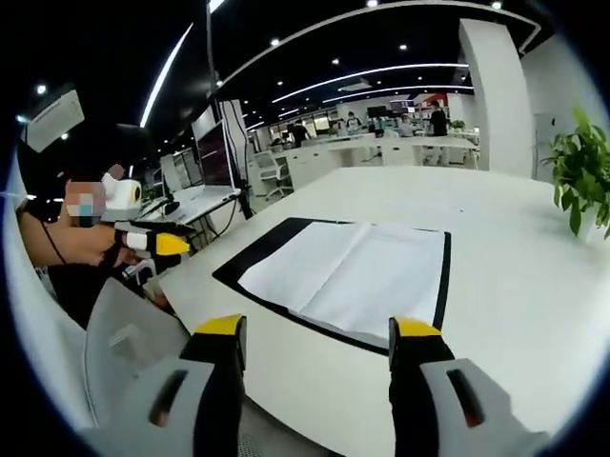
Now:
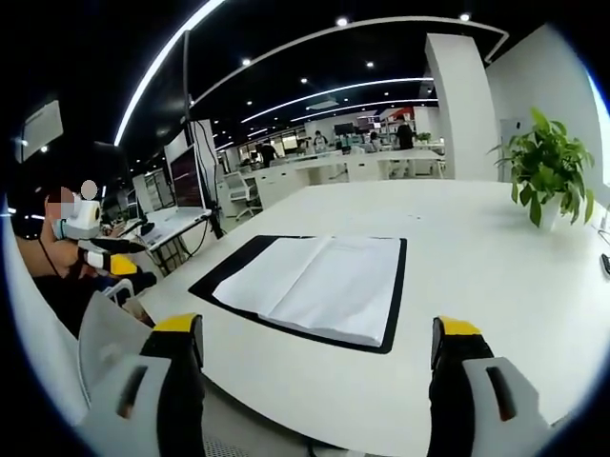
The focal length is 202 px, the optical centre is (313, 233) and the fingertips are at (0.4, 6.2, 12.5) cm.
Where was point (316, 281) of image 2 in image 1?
[356, 274]
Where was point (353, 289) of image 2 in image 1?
[396, 287]
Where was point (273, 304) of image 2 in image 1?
[306, 298]
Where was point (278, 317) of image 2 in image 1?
[312, 315]
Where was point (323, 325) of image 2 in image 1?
[362, 328]
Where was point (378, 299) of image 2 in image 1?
[423, 300]
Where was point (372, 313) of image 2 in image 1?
[416, 317]
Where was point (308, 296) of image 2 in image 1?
[346, 292]
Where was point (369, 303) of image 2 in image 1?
[413, 304]
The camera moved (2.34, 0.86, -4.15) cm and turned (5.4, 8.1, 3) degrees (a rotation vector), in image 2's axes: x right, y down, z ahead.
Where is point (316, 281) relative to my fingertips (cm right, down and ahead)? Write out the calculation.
Same point in image 1: (356, 274)
Lens distortion: small
With the camera's turn undone = (356, 274) rotated by (-5.4, -8.1, -3) degrees = (330, 292)
Disparity in x = 330 - 316 = 14 px
Pixels from centre = 330 - 313 = 17 px
Depth = (focal length * move right - pixels from centre * move ahead) / disparity = (202 * 2.34 - 17 * (-4.15)) / 14 = (472.68 - (-70.55)) / 14 = 543.23 / 14 = 38.8 cm
Right of the camera ≈ 0.7 cm
Down from the camera ≈ 9.4 cm
From the fingertips = (right, down, depth) - fingertips = (0.7, 9.4, 38.8) - (0.4, 6.2, 12.5) = (0.3, 3.2, 26.3) cm
Would closing now pinch that exact spot? no
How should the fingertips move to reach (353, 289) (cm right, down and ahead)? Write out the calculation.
Same point in image 1: (396, 287)
Lens distortion: too large to triangulate
Depth by eye ≈ 33.7 cm
Right of the camera ≈ 6.9 cm
Down from the camera ≈ 9.9 cm
From the fingertips = (right, down, depth) - fingertips = (6.9, 9.9, 33.7) - (0.4, 6.2, 12.5) = (6.5, 3.7, 21.2) cm
Would closing now pinch that exact spot? no
